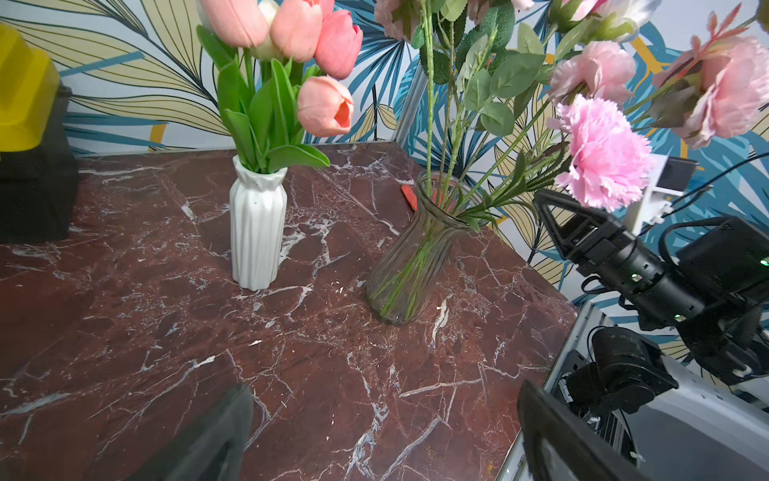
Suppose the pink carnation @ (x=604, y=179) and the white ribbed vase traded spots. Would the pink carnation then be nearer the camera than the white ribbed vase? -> No
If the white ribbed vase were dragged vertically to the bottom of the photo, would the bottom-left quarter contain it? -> Yes
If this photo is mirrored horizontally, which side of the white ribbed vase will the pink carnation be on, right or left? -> Left
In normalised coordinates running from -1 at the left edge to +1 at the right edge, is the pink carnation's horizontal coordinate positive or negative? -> Positive
